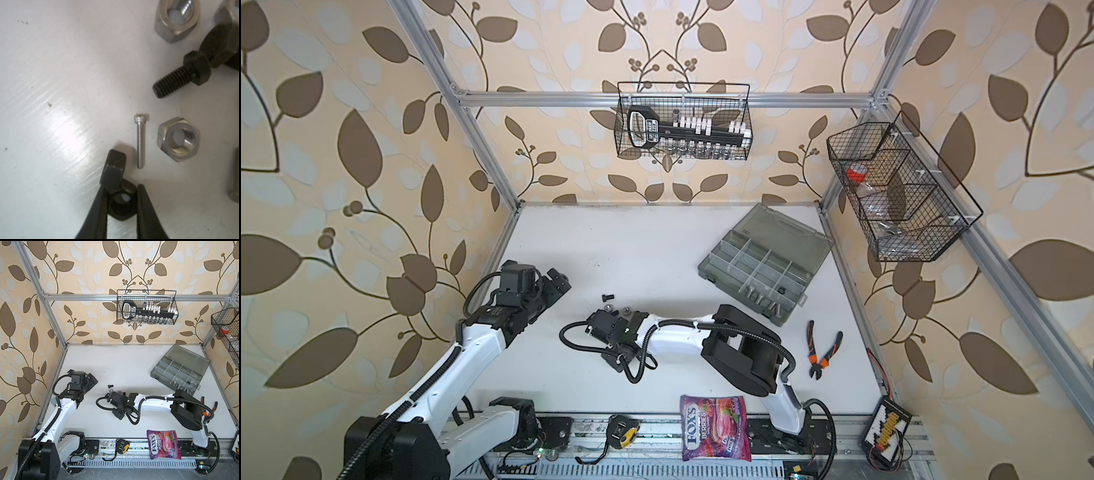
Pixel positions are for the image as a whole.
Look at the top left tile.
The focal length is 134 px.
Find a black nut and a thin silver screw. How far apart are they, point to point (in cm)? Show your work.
Black nut: pixel (121, 203), depth: about 9.3 cm
Thin silver screw: pixel (140, 140), depth: about 9.1 cm
Offset in the image plane: about 4.4 cm
Depth offset = 9.3 - 9.1 = 0.2 cm
Distance = sqrt(offset in the image plane^2 + depth offset^2) = sqrt(4.4^2 + 0.2^2) = 4.4 cm
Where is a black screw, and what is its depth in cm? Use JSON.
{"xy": [180, 74], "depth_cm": 8.1}
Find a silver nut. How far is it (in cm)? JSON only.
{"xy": [179, 138], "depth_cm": 9.4}
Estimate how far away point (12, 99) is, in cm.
9.3
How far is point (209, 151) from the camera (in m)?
0.095
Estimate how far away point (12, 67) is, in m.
0.091
